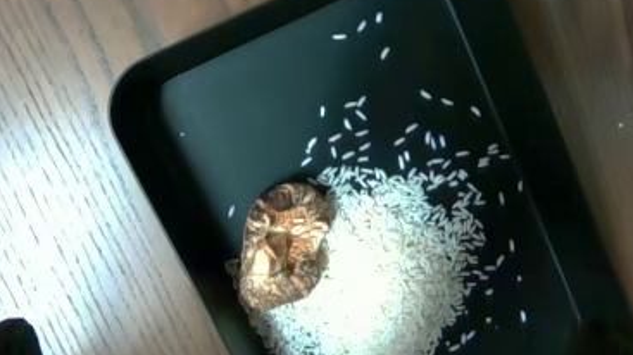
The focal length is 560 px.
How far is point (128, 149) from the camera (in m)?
0.258
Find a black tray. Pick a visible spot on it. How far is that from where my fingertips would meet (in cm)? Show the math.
Where the fingertips would meet: at (299, 345), depth: about 9.5 cm
Black tray: at (216, 102), depth: about 28.5 cm
Forward = object depth - fingertip depth = 28.5 - 9.5 = 19.0 cm
Right of the fingertips: about -4.4 cm
Down from the fingertips: about -5.7 cm
Total distance = sqrt(forward^2 + right^2 + down^2) = sqrt(19.0^2 + (-4.4)^2 + (-5.7)^2) = 20.3 cm
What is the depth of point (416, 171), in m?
0.300
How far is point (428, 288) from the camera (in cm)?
30.7
